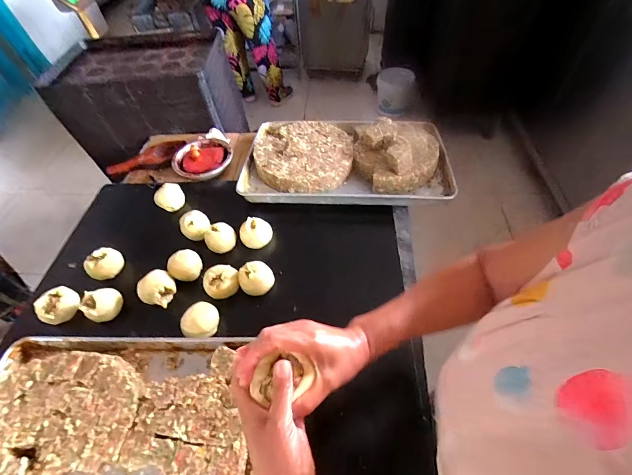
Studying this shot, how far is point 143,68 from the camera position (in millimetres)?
1190

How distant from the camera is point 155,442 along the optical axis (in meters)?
0.535

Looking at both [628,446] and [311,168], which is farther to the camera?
[311,168]

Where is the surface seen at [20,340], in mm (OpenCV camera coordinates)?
(-620, 216, 671)

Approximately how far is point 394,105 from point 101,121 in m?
2.078

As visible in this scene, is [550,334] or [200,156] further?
[200,156]

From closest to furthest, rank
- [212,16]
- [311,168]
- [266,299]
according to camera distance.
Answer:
[266,299], [311,168], [212,16]

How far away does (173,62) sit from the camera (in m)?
1.221

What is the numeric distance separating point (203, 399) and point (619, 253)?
1.989ft

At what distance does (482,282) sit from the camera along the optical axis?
390mm

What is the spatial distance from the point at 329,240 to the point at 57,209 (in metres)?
1.753

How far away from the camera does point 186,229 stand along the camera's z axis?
836mm

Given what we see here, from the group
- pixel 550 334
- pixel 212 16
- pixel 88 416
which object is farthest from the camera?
pixel 212 16

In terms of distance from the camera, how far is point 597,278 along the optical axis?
0.227 m

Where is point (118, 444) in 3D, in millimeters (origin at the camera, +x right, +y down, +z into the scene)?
(-332, 348, 538)

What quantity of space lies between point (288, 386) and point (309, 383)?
3.1 centimetres

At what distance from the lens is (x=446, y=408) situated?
291mm

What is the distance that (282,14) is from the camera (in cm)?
243.1

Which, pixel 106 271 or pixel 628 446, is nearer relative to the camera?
pixel 628 446

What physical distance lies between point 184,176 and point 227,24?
1.573 meters

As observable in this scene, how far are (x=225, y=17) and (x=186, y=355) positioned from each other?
210.7cm

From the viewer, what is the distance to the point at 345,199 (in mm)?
875

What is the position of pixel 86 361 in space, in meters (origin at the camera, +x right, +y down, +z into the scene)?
(-0.449, 0.242, 0.625)
